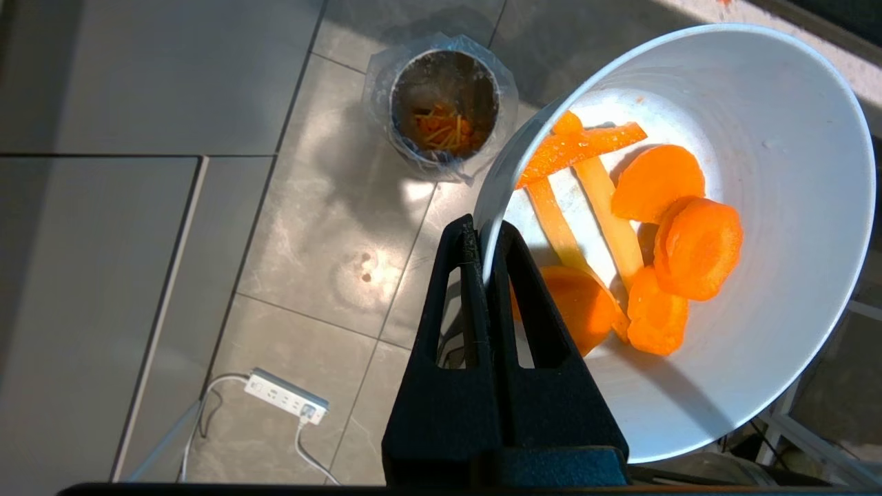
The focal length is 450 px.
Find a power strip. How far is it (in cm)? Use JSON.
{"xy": [267, 386], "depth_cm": 111.6}
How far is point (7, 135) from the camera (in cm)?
30.7
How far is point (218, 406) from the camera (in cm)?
115.3
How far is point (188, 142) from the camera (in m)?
0.563
